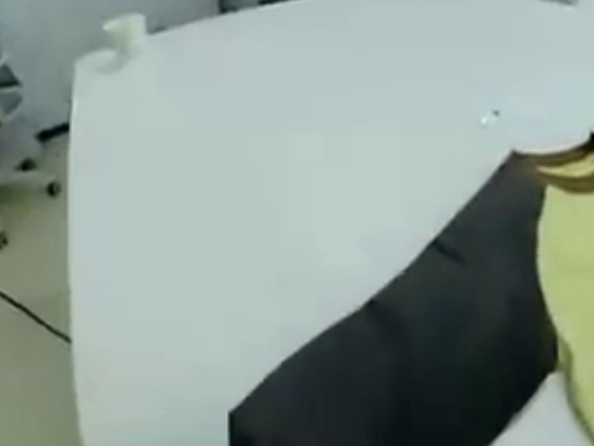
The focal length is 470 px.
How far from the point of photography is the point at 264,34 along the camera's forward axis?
77.5cm

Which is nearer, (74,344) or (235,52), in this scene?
(74,344)

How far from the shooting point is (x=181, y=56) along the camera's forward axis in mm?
743

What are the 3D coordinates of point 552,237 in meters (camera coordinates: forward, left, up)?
(0.354, -0.213, -0.009)

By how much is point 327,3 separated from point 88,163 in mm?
624

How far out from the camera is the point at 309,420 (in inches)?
10.16

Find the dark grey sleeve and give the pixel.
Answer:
[425, 355]

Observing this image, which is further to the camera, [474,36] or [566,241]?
[474,36]

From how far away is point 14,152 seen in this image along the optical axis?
191.6 cm

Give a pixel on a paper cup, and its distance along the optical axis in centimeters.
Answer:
[123, 36], 70.5 centimeters

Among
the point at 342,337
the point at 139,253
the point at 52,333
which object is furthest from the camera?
the point at 52,333

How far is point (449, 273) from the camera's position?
1.089ft

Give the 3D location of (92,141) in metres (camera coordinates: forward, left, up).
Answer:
(0.557, 0.257, 0.107)

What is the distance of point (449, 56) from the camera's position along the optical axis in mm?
646

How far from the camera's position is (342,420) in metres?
0.258

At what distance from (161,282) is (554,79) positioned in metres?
0.581

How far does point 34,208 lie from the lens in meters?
1.785

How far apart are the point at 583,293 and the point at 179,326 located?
0.997ft

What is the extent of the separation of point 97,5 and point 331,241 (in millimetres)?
2333
